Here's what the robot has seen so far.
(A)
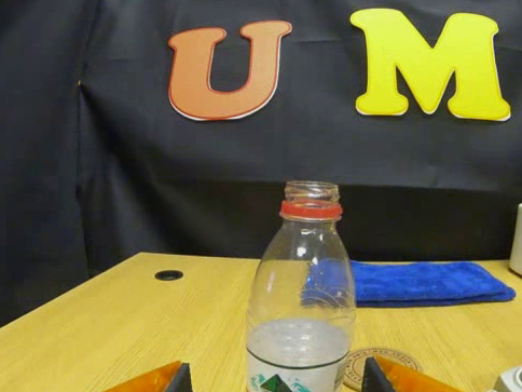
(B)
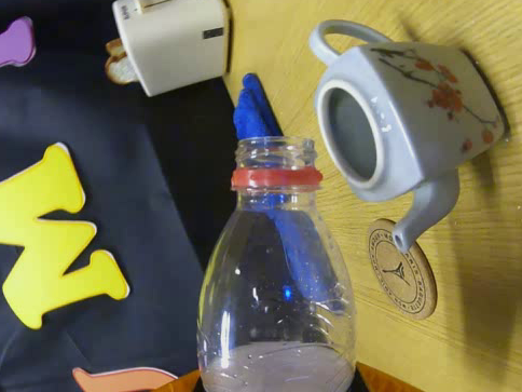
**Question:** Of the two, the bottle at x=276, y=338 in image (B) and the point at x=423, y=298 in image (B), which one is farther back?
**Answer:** point at x=423, y=298 in image (B)

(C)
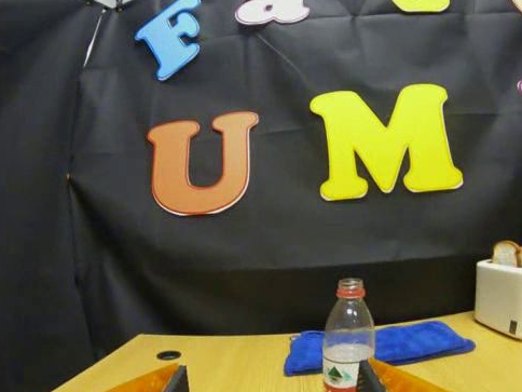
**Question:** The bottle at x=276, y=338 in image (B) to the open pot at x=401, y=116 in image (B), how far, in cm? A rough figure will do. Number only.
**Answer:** 8

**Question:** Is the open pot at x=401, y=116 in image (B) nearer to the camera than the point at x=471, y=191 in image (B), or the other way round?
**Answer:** open pot at x=401, y=116 in image (B)

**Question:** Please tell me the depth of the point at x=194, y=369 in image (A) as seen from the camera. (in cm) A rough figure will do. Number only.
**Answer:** 28

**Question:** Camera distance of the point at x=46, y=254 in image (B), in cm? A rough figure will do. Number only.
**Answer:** 56

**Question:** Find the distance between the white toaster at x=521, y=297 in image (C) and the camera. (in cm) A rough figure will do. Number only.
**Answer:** 46

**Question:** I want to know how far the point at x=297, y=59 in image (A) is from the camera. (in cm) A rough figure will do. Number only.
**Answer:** 67

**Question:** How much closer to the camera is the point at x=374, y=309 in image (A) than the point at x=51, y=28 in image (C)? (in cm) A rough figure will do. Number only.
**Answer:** 43

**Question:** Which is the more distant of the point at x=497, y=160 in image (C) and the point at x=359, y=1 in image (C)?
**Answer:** point at x=359, y=1 in image (C)

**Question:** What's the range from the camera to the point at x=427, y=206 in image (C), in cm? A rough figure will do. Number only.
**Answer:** 69

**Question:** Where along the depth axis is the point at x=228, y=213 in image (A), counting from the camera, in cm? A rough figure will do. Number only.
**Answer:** 71

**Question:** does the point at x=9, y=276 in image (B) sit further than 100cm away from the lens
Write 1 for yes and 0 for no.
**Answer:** 0

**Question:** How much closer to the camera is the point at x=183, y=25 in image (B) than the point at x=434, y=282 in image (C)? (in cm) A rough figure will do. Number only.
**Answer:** 28

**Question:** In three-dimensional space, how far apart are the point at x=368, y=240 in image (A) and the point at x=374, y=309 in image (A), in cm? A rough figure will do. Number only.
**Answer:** 25

